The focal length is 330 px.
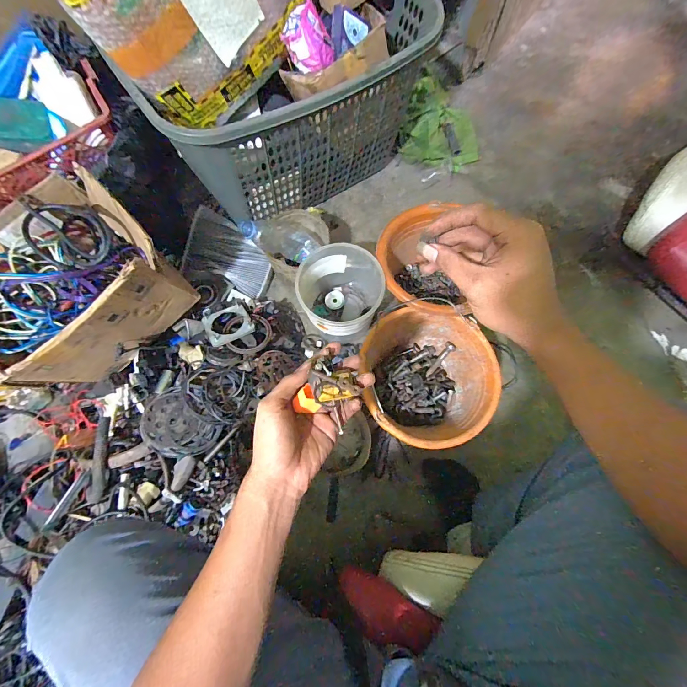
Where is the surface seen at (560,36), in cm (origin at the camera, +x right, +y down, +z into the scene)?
(69.5, -98.5, 107.2)

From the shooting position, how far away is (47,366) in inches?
21.37

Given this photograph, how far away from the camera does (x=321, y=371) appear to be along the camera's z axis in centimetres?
33.0

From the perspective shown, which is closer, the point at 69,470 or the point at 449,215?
the point at 449,215

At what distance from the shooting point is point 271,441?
309mm

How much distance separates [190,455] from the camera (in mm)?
605

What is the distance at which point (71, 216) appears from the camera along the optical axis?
60.3 centimetres

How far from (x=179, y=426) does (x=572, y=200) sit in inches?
44.62

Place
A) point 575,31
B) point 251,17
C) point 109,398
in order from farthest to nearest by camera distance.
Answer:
1. point 575,31
2. point 109,398
3. point 251,17

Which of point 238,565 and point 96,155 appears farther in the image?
point 96,155

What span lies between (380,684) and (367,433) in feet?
1.30

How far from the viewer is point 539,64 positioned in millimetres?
1085

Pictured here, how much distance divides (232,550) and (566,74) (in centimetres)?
154.4

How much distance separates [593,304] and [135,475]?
3.659ft

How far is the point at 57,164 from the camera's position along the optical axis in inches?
22.59

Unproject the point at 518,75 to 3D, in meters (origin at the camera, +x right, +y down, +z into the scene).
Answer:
(0.552, -0.843, 1.051)

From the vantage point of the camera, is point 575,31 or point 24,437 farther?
point 575,31

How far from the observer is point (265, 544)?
0.979 feet

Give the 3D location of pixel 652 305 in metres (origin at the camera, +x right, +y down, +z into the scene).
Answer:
(0.720, -0.087, 0.778)

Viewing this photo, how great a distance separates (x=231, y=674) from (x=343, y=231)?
84.9 centimetres

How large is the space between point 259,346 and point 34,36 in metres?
0.63

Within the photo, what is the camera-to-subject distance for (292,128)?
59.9cm

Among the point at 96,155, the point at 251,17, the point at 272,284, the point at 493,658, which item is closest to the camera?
the point at 493,658
